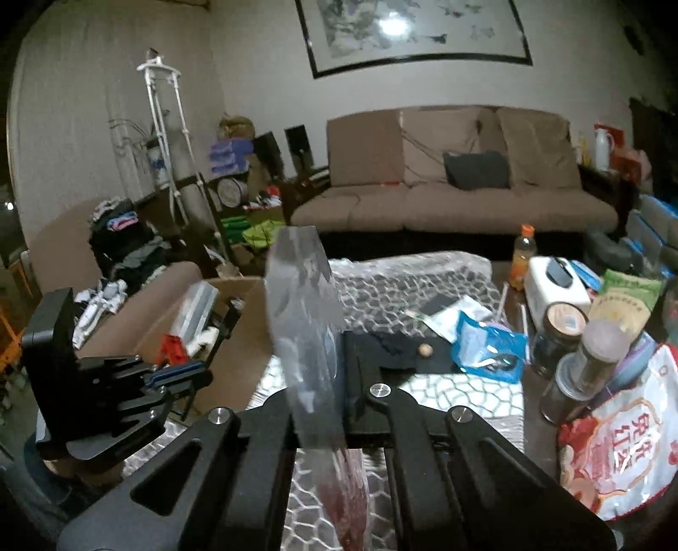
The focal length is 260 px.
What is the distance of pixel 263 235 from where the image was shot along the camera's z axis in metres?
1.607

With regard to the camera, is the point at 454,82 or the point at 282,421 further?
the point at 454,82

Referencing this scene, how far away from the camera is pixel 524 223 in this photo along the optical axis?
3.158 ft

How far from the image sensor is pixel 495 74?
1170mm

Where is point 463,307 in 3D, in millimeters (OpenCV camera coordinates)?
(270, 72, 510)

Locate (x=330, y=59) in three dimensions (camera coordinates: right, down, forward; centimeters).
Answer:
(-4.8, -161.0, 149.1)

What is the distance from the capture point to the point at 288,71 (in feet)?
5.294

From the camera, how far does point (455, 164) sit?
1246 mm

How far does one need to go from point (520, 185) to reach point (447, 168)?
0.484m

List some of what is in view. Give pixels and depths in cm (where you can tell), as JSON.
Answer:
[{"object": "black cloth", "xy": [403, 347], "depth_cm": 47.8}, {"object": "open cardboard box", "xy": [237, 338], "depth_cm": 41.2}, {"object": "white tissue box", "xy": [554, 279], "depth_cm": 38.2}, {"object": "table", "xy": [445, 394], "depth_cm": 36.8}, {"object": "orange bottle", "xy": [523, 254], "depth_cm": 49.6}, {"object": "flat clear packet", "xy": [302, 314]}]

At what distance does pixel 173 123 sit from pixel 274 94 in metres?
0.853

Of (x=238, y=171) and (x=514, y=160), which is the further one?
(x=238, y=171)

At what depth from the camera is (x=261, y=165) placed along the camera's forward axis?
190.4 cm

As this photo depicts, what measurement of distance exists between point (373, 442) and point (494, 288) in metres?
0.595

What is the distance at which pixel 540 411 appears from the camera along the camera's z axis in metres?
0.277

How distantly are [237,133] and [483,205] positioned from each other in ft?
6.124

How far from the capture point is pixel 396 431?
64 mm

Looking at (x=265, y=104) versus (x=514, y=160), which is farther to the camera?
(x=265, y=104)
